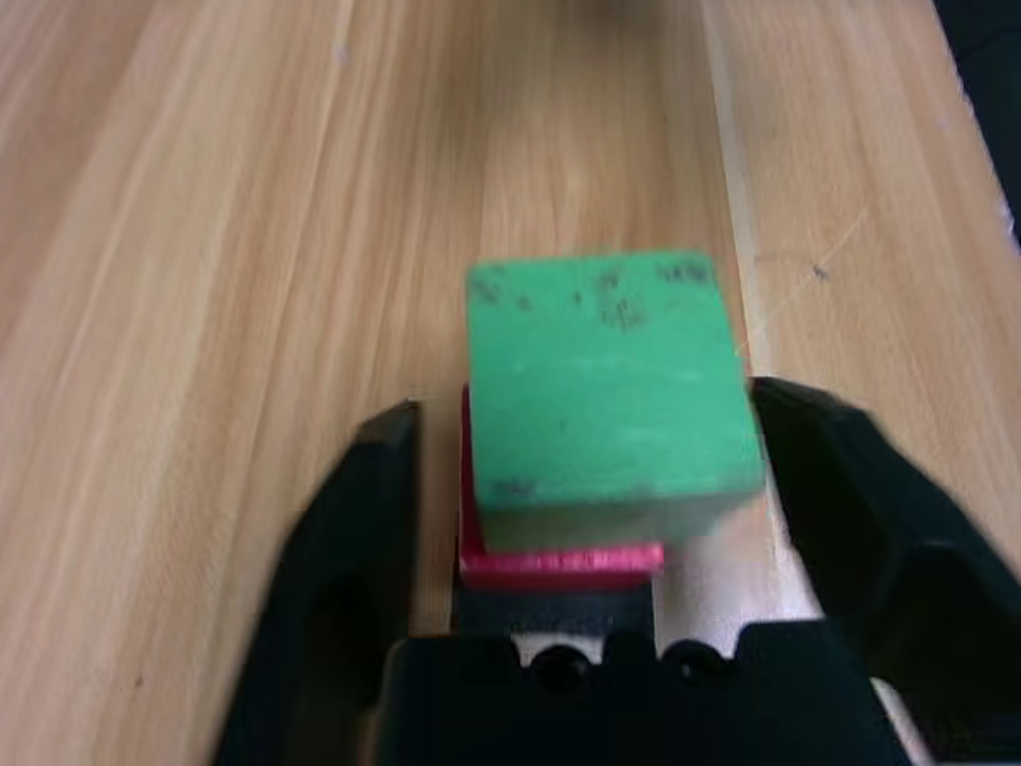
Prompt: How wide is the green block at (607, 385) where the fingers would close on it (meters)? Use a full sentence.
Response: In reality, the green block at (607, 385) is 0.046 m wide.

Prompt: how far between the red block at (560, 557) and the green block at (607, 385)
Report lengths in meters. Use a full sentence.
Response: From the red block at (560, 557) to the green block at (607, 385) it is 0.037 m.

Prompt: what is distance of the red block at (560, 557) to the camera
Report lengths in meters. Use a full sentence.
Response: Relative to the camera, the red block at (560, 557) sits at a depth of 0.121 m.

